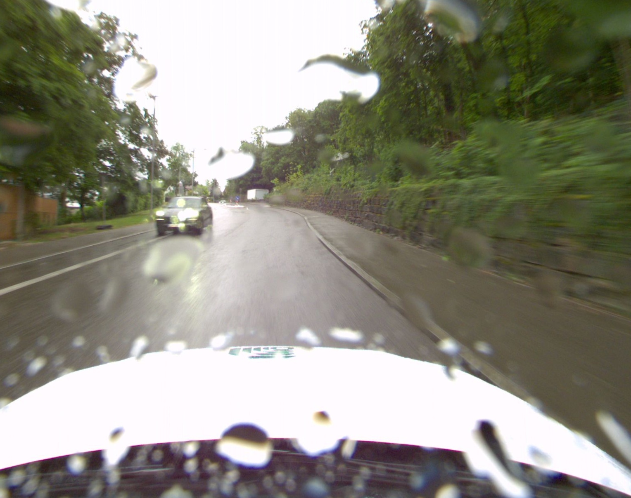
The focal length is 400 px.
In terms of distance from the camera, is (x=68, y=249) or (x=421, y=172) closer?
(x=68, y=249)

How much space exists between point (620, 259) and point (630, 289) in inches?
14.7

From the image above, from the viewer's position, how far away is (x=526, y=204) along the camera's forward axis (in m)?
7.46

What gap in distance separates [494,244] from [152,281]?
6.64 m

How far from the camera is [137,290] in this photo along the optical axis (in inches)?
259

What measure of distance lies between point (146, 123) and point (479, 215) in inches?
1142

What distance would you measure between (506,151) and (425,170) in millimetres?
3332

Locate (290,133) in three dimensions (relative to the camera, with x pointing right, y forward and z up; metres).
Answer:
(-5.16, 76.49, 22.44)

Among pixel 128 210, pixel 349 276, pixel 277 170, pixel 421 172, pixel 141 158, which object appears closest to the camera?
pixel 349 276

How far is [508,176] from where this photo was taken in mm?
8645

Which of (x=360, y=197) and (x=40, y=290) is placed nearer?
(x=40, y=290)

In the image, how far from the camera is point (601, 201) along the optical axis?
5.83m

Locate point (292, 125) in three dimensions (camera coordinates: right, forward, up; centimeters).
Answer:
(-485, 7587, 2373)

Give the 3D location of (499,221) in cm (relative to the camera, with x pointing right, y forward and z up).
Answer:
(339, 821, 57)

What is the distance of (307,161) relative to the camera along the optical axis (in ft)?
255

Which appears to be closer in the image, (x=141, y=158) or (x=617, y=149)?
(x=617, y=149)

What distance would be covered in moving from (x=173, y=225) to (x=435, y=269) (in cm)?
1171

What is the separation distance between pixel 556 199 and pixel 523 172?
203 cm

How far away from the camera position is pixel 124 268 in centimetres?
862

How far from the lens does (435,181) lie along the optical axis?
12.7m

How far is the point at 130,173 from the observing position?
2903cm

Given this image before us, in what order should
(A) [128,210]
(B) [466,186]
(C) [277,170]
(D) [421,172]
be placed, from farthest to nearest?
(C) [277,170] → (A) [128,210] → (D) [421,172] → (B) [466,186]

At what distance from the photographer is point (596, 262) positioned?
605 cm
